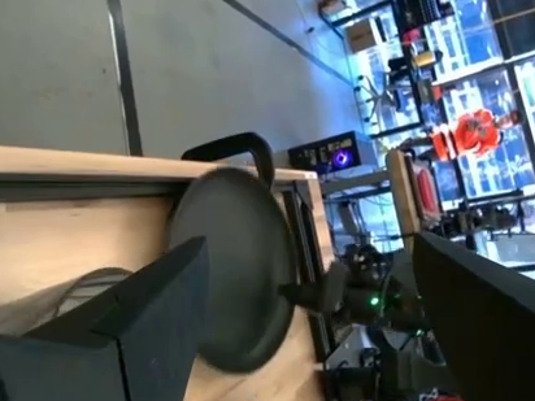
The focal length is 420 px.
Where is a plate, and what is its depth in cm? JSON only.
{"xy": [236, 261], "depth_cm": 59.1}
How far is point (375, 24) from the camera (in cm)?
475.5
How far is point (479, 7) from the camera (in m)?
4.35
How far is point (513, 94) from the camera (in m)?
4.32
